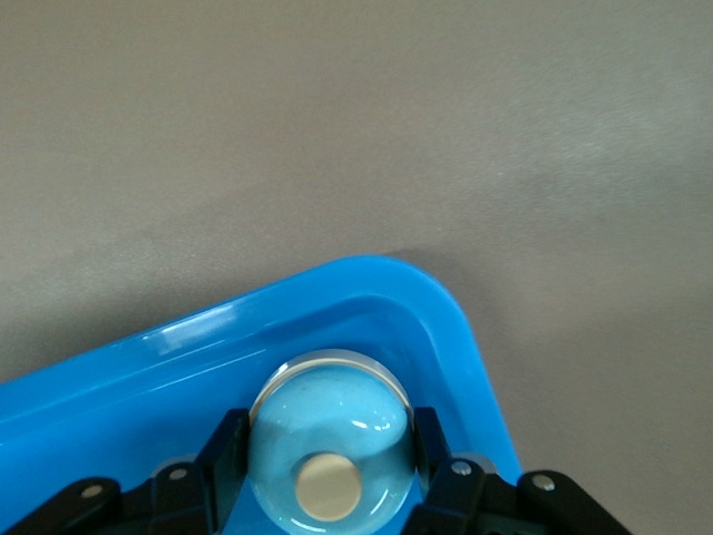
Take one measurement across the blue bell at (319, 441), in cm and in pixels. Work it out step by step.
Actual span ≈ 5.4 cm
Opposite edges: (250, 441), (412, 441)
Span in pixels = 412 - 250 = 162 px
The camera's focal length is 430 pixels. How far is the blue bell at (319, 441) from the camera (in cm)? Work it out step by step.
Distance from the camera = focal length · actual span / span in pixels = 430 · 5.4 / 162 = 14.3 cm
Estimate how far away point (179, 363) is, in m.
0.16
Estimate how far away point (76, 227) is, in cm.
18.6
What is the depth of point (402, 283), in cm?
14.5
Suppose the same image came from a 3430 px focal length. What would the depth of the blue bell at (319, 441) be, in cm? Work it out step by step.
Distance from the camera = focal length · actual span / span in pixels = 3430 · 5.4 / 162 = 114.3 cm
